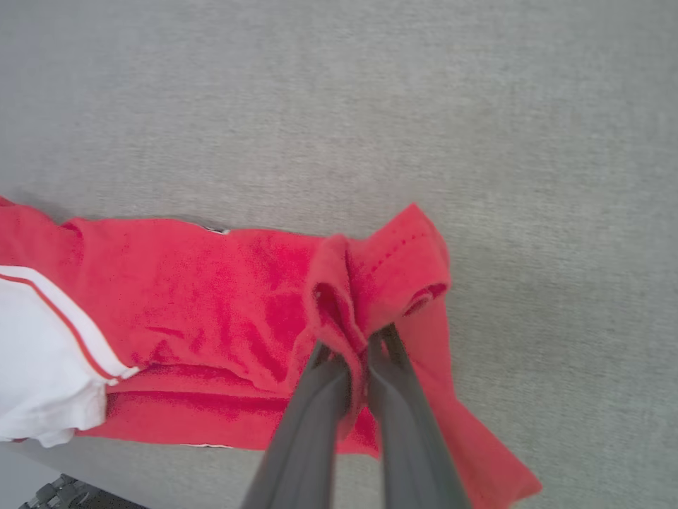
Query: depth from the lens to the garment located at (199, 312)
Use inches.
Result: 7.6 in.
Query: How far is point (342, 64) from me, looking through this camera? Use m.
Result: 0.208 m.
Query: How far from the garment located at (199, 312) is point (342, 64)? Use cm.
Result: 16.5 cm.
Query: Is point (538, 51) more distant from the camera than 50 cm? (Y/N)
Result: N.
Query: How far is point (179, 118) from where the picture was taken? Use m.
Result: 0.233 m.
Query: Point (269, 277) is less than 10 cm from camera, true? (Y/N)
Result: N.
